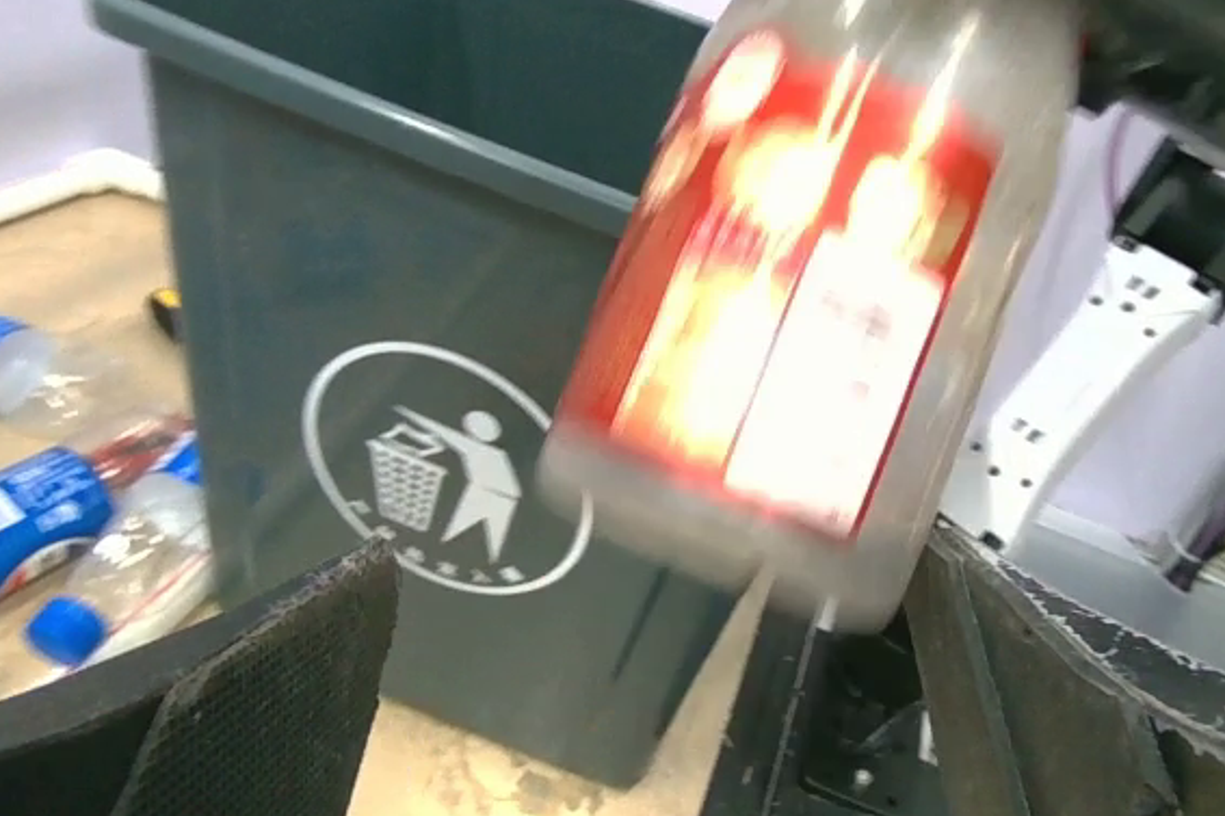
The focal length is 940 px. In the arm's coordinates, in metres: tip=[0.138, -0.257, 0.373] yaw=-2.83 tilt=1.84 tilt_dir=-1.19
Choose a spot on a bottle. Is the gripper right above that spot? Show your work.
Bottle: at (791, 280)
Spot straight below the gripper: (667, 544)
Gap right in the image ≈ 0.004 m
Gap up in the image ≈ -0.009 m, after correcting for the viewing angle (in raw pixels, the point is above the landing spot)
Image right, in the arm's axes = (cos(yaw), sin(yaw)) = (cos(-2.83), sin(-2.83)) = (-0.952, -0.307)
Image up, in the arm's axes = (-sin(yaw), cos(yaw)) = (0.307, -0.952)
Move = gap right * image right + gap up * image up = 0.004 * (-0.952, -0.307) + (-0.009) * (0.307, -0.952) = (-0.007, 0.007) m
New position = tip + move = (0.138, -0.257) + (-0.007, 0.007) = (0.131, -0.250) m
Length of the move = sqrt((-0.007)^2 + 0.007^2) = 0.010 m
Lined up (within 0.02 m)? 0.010 < 0.02, so yes
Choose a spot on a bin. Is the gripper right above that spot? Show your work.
Bin: at (414, 191)
Spot straight below the gripper: (667, 544)
Gap right in the image ≈ -0.087 m
Gap up in the image ≈ 0.195 m
Image right, in the arm's axes = (cos(yaw), sin(yaw)) = (cos(-2.83), sin(-2.83)) = (-0.952, -0.307)
Image up, in the arm's axes = (-sin(yaw), cos(yaw)) = (0.307, -0.952)
Move = gap right * image right + gap up * image up = -0.087 * (-0.952, -0.307) + 0.195 * (0.307, -0.952) = (0.143, -0.159) m
New position = tip + move = (0.138, -0.257) + (0.143, -0.159) = (0.281, -0.416) m
Length of the move = sqrt(0.143^2 + (-0.159)^2) = 0.214 m
Lined up (within 0.02 m)? 0.214 >= 0.02, so no
